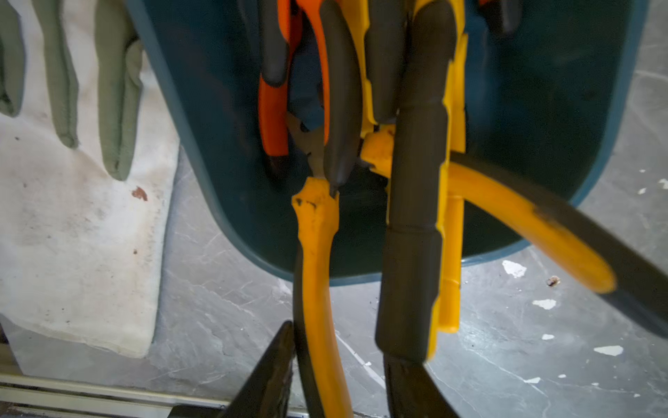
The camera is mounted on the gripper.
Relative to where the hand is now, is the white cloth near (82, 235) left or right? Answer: That's left.
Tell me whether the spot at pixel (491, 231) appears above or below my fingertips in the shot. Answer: The spot at pixel (491, 231) appears above the fingertips in the shot.
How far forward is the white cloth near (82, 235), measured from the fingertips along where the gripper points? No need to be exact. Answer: Something like 8 centimetres.
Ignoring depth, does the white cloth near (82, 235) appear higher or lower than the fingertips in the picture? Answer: In the picture, the white cloth near (82, 235) appears higher than the fingertips.
